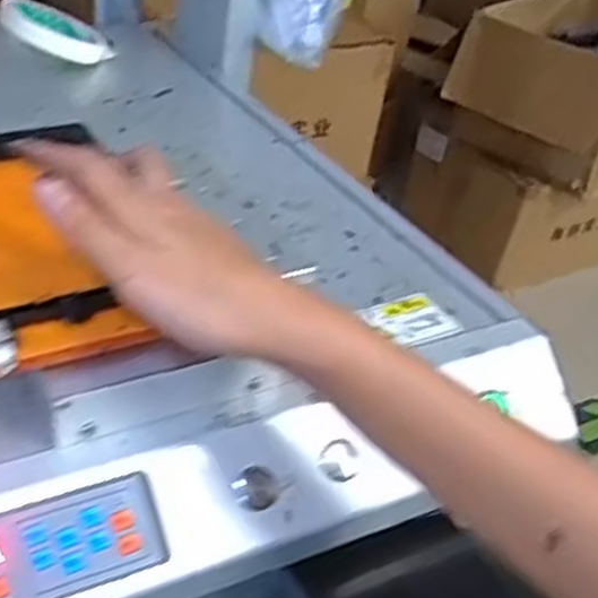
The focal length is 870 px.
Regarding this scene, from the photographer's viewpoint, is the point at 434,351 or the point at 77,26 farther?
the point at 77,26

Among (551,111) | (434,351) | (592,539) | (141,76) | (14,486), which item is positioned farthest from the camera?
(551,111)

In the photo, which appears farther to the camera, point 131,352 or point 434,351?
point 434,351

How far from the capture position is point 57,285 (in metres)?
0.403

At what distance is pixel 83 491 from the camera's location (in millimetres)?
379

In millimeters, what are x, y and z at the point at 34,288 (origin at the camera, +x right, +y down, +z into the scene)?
(-124, -5, 400)

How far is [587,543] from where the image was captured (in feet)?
1.100

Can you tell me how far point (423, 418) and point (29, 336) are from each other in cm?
16.9

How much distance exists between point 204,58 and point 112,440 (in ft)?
1.630

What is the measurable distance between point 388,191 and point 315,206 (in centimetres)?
186.9

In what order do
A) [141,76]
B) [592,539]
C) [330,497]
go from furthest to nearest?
[141,76], [330,497], [592,539]

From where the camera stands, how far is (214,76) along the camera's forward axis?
0.777 metres

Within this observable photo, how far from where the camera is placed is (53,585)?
0.360 metres

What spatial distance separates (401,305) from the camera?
0.528 metres

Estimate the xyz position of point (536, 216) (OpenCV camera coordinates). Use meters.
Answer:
(0.539, -0.184, 2.108)

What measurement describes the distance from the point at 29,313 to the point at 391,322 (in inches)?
8.65

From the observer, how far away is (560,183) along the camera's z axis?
205.2 centimetres

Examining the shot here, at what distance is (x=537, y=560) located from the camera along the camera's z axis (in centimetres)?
34.4

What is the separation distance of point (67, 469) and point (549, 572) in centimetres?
20.7

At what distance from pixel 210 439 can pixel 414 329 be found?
0.148 m

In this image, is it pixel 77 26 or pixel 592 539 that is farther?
pixel 77 26

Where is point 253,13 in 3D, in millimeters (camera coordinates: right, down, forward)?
(-39, -236, 748)

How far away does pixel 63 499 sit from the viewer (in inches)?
14.69
